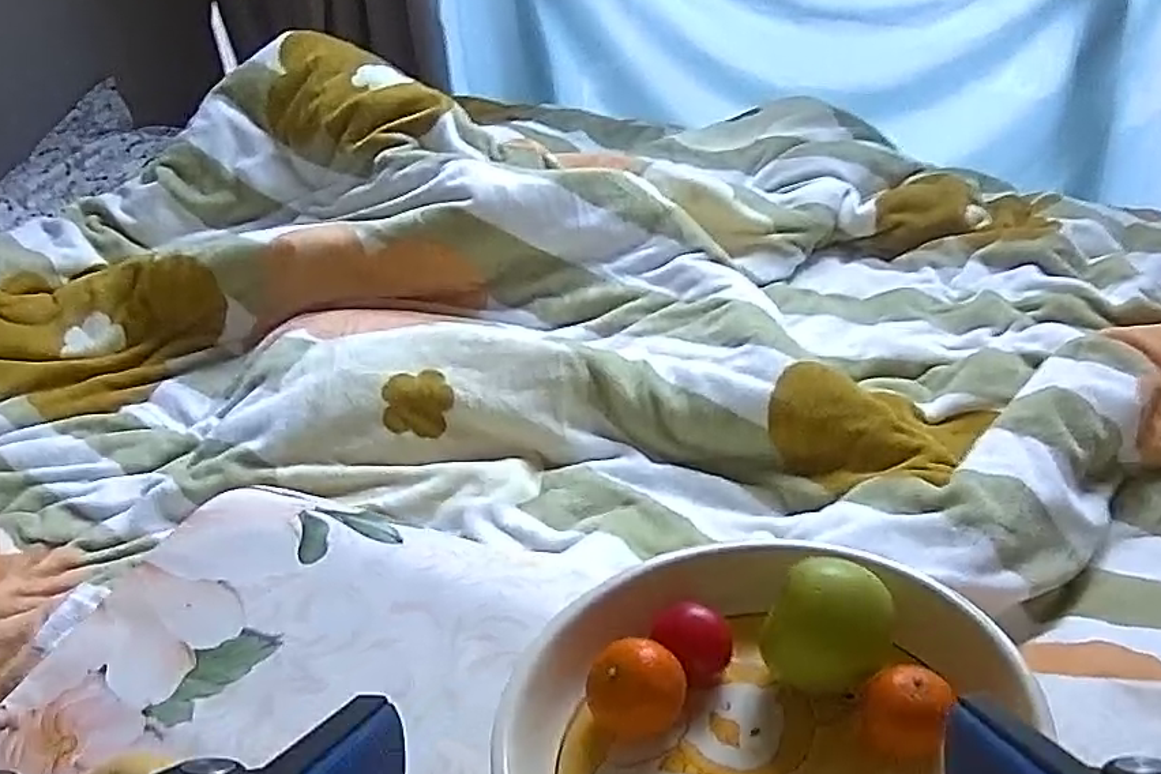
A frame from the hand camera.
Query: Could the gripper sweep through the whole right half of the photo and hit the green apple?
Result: yes
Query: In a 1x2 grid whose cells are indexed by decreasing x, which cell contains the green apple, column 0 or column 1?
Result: column 0
